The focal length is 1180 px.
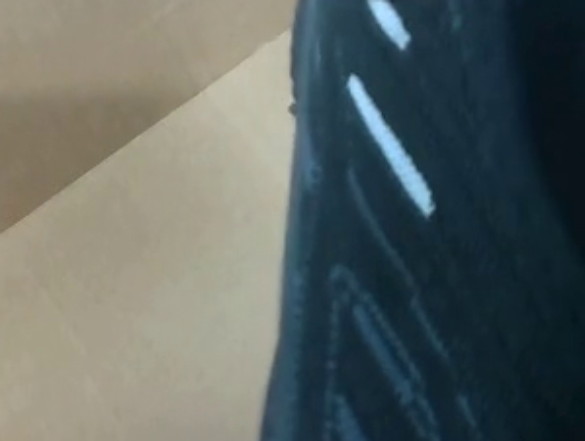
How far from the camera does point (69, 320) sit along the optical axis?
0.418 metres

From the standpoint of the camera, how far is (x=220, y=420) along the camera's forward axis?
38.3 centimetres

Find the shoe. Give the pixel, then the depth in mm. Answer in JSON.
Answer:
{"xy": [445, 330], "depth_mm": 134}

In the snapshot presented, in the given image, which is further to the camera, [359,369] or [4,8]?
[4,8]

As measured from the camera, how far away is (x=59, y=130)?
427 mm

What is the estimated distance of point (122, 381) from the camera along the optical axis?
400 millimetres

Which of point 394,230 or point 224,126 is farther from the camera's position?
point 224,126

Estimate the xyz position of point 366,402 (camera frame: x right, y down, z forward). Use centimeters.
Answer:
(0.9, 2.1, 13.9)

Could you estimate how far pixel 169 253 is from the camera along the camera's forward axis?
1.386 ft

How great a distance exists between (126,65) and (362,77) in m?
0.293

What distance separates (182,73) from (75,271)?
8.3 centimetres

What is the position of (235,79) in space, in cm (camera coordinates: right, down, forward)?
(-2.2, -5.3, 45.6)

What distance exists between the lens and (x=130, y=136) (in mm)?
449

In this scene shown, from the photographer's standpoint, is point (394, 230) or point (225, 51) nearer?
point (394, 230)

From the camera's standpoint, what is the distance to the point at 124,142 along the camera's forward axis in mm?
449

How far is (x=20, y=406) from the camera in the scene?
40.4 cm

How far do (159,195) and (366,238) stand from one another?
11.83 inches

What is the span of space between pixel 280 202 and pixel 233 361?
0.207 ft
